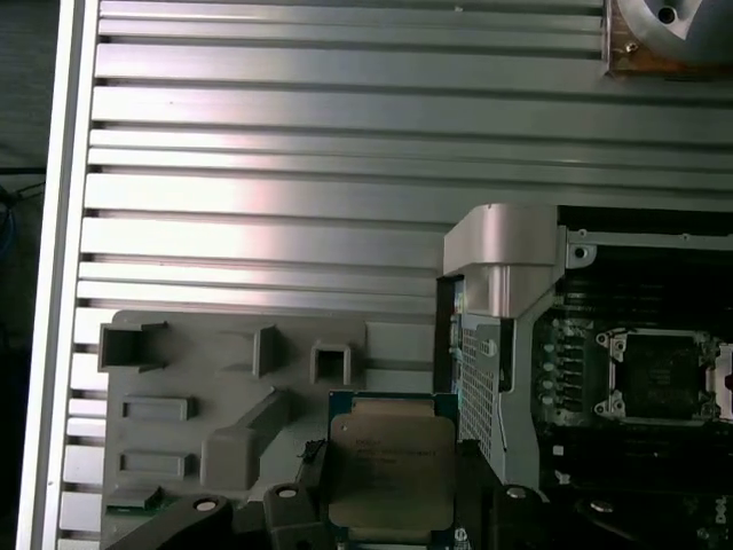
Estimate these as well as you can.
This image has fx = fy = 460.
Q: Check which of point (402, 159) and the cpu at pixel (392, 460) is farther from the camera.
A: Point (402, 159)
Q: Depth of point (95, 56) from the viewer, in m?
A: 0.410 meters
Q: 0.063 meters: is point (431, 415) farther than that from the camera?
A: Yes
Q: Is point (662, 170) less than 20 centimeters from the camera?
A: No
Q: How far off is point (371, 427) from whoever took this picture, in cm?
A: 15.3 centimeters
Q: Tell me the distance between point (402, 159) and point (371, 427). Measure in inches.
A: 11.4 inches
